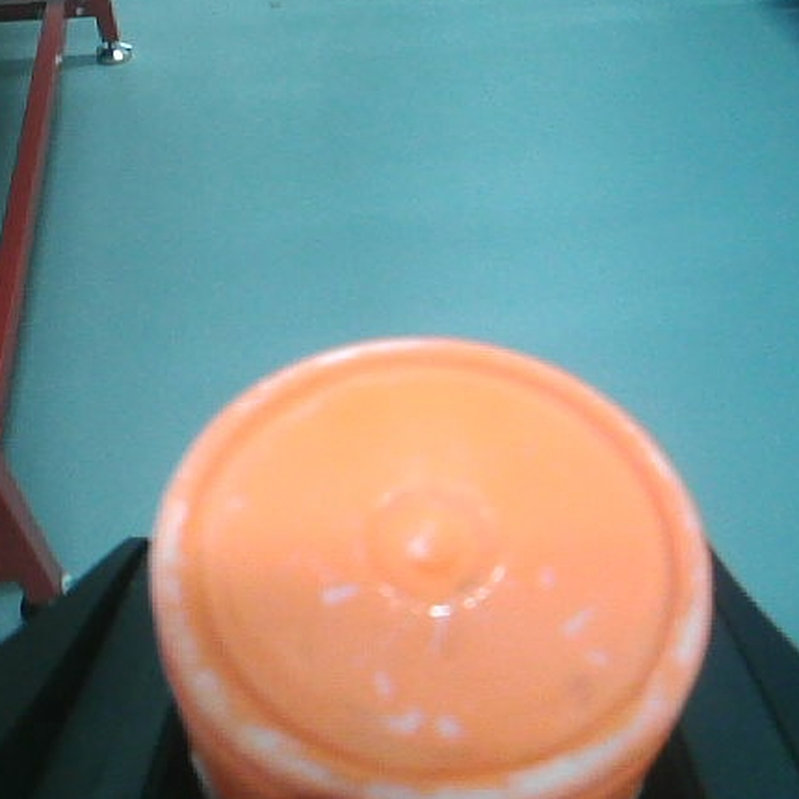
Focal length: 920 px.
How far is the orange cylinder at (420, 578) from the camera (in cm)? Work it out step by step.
Physical span ≈ 5.7 cm
Opposite edges: (151, 578), (710, 578)
Apparent span = 710 − 151 = 559 px
Depth = focal length × physical span ÷ apparent span = 920 × 5.7 ÷ 559 = 9.4 cm
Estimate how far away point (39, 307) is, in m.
1.571
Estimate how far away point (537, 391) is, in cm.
10.6
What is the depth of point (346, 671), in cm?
8.8
